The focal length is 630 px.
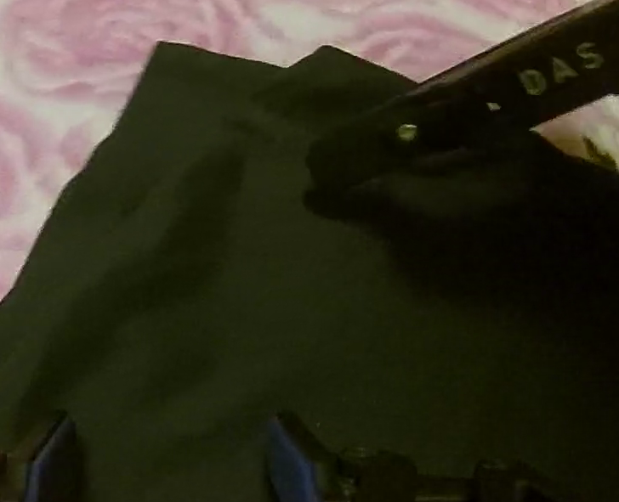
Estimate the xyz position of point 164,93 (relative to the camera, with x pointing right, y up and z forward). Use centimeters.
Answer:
(-5.7, 6.4, 24.7)

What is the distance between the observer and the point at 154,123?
23.7 centimetres

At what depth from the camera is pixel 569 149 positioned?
305 millimetres

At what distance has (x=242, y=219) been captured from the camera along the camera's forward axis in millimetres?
213

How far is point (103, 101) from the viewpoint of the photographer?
0.264 meters

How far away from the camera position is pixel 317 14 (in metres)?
0.323

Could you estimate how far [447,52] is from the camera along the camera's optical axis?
12.86 inches

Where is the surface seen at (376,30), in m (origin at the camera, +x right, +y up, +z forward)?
(0.039, 0.117, 0.324)

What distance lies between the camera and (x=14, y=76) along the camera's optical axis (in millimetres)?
265

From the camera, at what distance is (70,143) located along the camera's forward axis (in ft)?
0.816

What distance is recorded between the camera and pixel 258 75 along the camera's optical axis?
26.0cm
